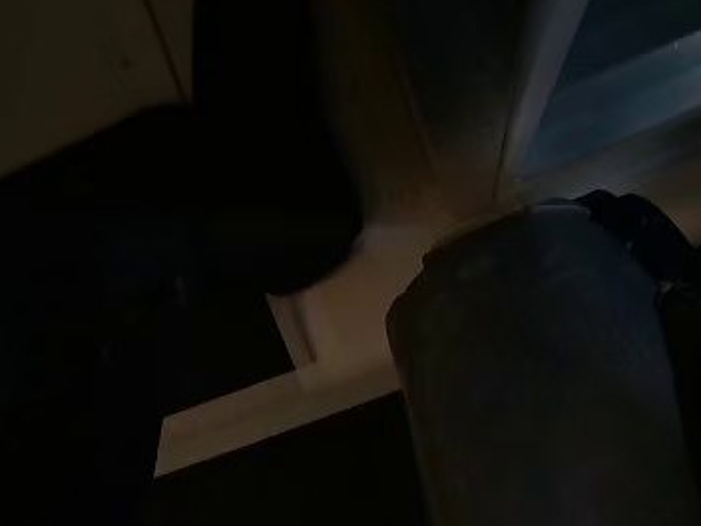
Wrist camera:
<question>Which is nearer to us in this shot, the spot at (684, 431) or the spot at (58, 146)?
(A) the spot at (684, 431) (B) the spot at (58, 146)</question>
<answer>(A)</answer>
<question>How far is the spot at (684, 313) from me, looking through this camera?
(A) 4.9 centimeters (B) 10.1 centimeters</question>
<answer>(B)</answer>
<question>How far off is the spot at (56, 154) from whoever took this picture?
(A) 108.0 centimeters (B) 22.6 centimeters (C) 49.4 centimeters</question>
<answer>(C)</answer>
<question>Tell me the distance from the camera to the spot at (90, 76).
(A) 28.1 centimeters (B) 49.1 centimeters (C) 86.0 centimeters (D) 16.0 centimeters</question>
<answer>(B)</answer>
<question>Along the viewing direction, how far away is the spot at (100, 48)?
(A) 24.9 centimeters (B) 49.0 centimeters</question>
<answer>(B)</answer>
<question>depth of the spot at (194, 4)
(A) 201.6 centimeters (B) 23.3 centimeters (C) 47.9 centimeters (D) 98.3 centimeters</question>
<answer>(C)</answer>
